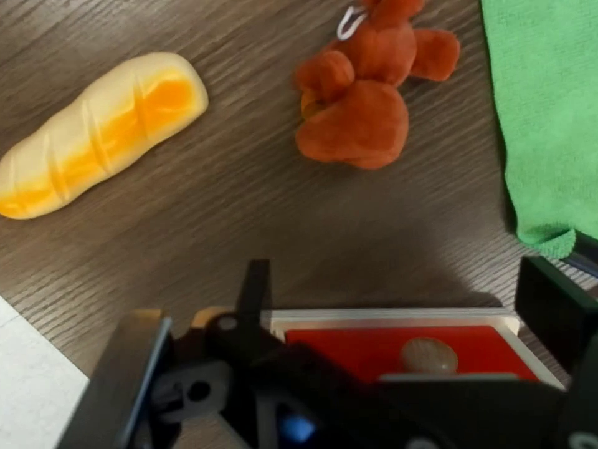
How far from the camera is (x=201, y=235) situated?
0.233 m

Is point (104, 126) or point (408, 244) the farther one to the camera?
point (408, 244)

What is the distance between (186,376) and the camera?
0.112 meters

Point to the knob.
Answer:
(429,355)

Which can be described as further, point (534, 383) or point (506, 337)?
point (506, 337)

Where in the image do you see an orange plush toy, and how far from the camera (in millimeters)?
(357, 125), 176 millimeters

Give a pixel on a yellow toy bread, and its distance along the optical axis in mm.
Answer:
[98, 137], 186 mm

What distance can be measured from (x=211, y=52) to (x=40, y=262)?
0.133m

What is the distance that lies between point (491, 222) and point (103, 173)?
0.194 meters

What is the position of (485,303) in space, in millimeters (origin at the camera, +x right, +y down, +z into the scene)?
(109, 46, 261)

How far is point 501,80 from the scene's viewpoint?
0.703ft

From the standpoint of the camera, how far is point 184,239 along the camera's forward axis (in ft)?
0.764

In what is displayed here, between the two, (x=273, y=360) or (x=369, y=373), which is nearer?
(x=273, y=360)

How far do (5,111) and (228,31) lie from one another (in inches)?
4.05

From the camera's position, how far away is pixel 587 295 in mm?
125

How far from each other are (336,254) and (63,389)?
1.106 meters

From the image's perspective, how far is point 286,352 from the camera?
0.311ft

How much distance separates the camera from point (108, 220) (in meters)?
0.226

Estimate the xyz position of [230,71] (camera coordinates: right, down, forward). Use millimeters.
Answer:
(-31, -69, 206)

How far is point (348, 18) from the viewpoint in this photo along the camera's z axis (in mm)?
178
